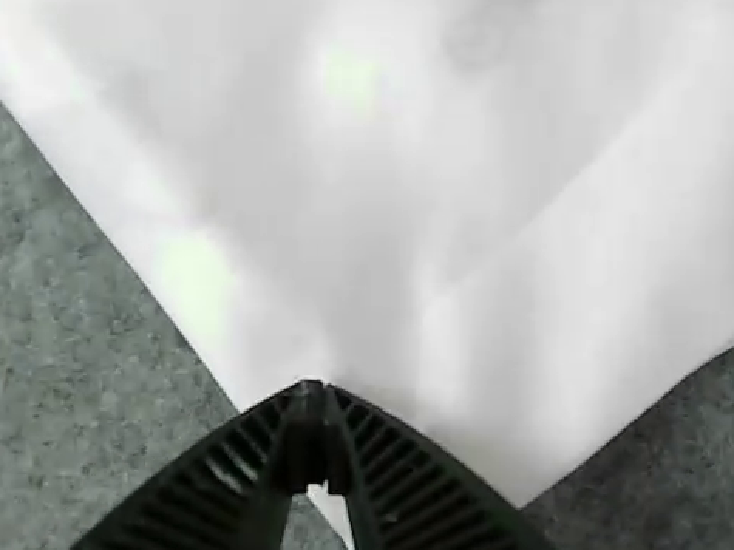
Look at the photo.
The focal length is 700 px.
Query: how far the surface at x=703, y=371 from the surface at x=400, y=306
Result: Roughly 7 cm.
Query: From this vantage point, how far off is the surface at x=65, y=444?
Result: Around 15 cm.
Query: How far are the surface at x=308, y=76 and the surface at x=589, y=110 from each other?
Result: My estimate is 6 cm.
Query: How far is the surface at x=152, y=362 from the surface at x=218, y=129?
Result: About 5 cm.
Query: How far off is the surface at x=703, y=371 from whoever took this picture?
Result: Estimated at 15 cm.
